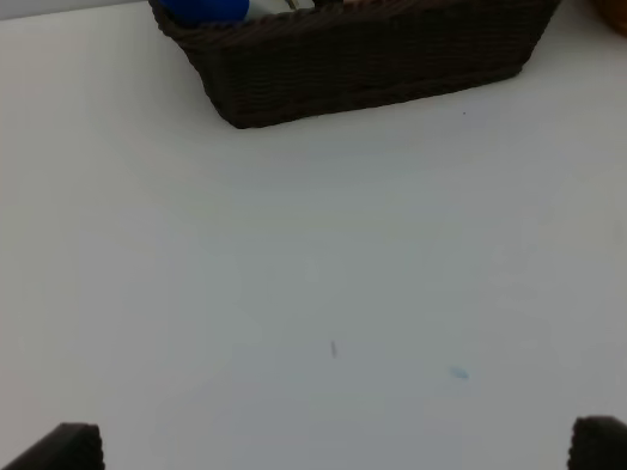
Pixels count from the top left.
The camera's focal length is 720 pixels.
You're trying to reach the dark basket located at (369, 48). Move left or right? right
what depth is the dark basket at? 19.2 inches
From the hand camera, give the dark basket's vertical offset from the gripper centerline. up: 0.8 inches
